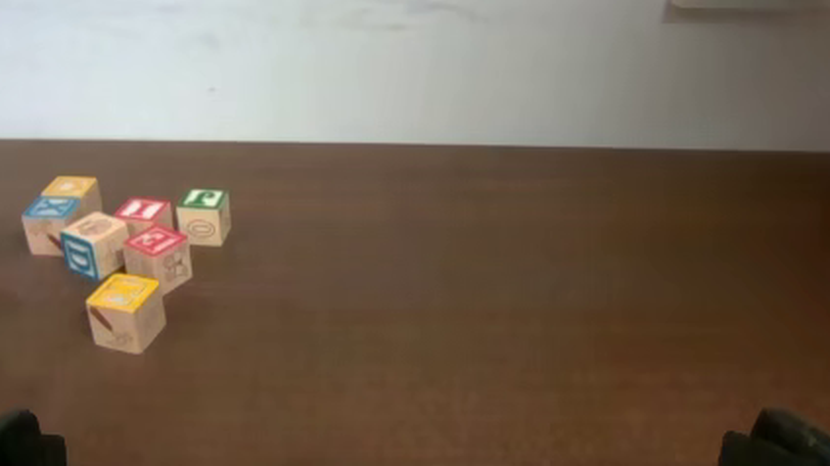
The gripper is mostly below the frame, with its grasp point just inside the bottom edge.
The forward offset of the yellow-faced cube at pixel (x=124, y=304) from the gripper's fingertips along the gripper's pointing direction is 9 in.
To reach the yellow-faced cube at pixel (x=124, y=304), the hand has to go left.
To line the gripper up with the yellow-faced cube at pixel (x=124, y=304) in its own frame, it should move 5 in left and 5 in down.
